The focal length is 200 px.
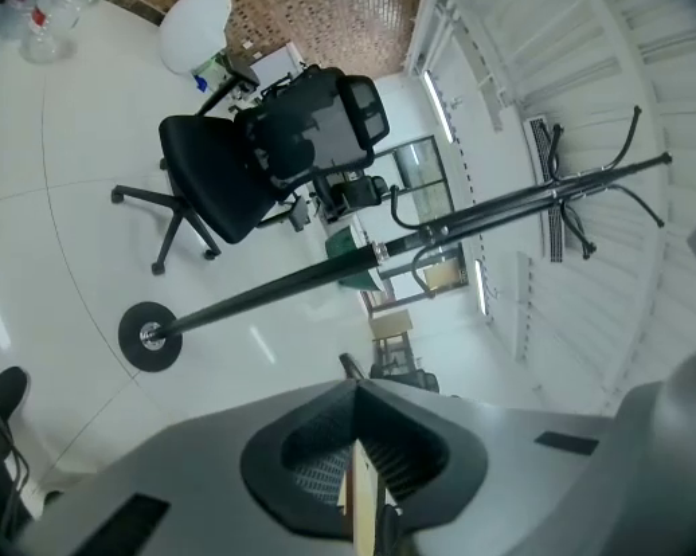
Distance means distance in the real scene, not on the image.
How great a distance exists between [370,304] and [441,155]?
5.776 meters

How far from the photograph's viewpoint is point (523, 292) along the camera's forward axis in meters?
3.713

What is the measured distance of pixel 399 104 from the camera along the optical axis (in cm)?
480.2

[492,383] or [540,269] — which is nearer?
[540,269]

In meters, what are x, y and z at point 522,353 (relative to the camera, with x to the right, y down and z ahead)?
(4.872, 2.147, 4.384)

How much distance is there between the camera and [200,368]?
1622 mm

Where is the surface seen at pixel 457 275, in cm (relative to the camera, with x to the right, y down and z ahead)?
(406.9, -7.6, 692.8)

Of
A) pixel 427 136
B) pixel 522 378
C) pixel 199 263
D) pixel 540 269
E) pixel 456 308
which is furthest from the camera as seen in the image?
pixel 456 308

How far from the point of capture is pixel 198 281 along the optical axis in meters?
1.782

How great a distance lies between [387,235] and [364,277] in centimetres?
239.4

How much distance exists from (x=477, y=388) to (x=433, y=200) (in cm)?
585.6

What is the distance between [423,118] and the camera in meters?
4.921

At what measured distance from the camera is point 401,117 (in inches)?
196.25

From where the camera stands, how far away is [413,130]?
512.9cm

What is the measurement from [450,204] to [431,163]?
4.910 feet

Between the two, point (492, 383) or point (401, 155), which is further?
point (401, 155)

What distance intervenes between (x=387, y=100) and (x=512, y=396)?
8.962 m

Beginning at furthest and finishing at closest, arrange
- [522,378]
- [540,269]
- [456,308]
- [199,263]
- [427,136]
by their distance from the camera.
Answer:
[456,308] → [427,136] → [522,378] → [540,269] → [199,263]

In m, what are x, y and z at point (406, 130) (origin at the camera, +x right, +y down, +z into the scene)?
(1.736, -4.452, 5.150)

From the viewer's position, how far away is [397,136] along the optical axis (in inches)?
206.75

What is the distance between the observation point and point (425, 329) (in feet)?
23.750

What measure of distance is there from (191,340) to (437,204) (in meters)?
7.000

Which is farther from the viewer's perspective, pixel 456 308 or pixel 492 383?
pixel 456 308
